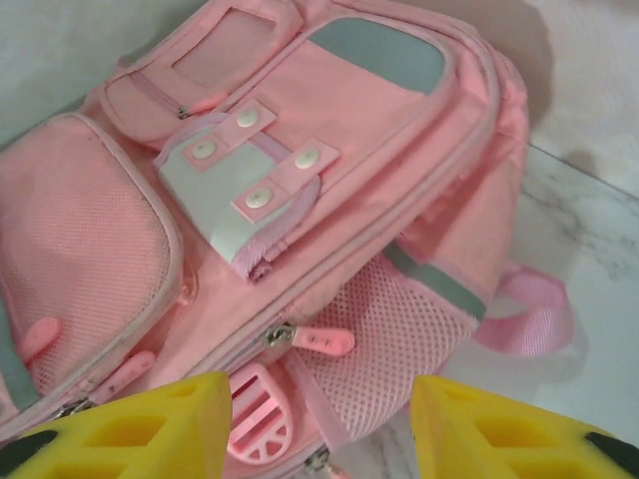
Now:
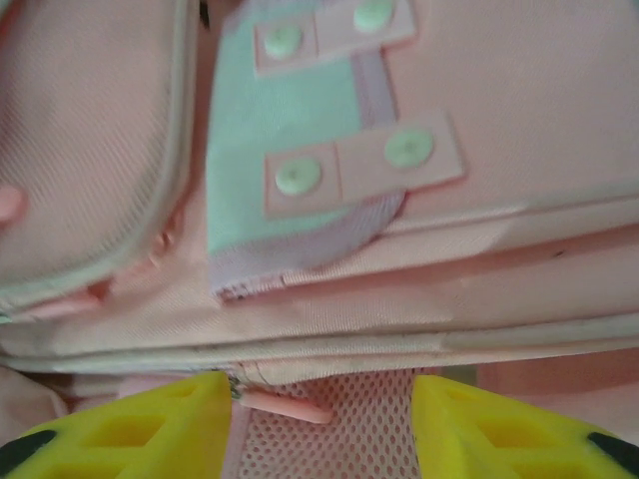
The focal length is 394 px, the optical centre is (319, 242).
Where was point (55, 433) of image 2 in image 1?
on the gripper
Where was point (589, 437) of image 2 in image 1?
on the gripper
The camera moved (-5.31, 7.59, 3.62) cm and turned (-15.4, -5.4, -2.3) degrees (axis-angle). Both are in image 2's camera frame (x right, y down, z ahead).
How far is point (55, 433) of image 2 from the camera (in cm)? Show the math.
In image 1: it moves with the camera, so can't triangulate
Depth ~ 6.1 cm
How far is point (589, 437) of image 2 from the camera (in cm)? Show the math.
In image 1: it moves with the camera, so can't triangulate
Depth ~ 6.2 cm
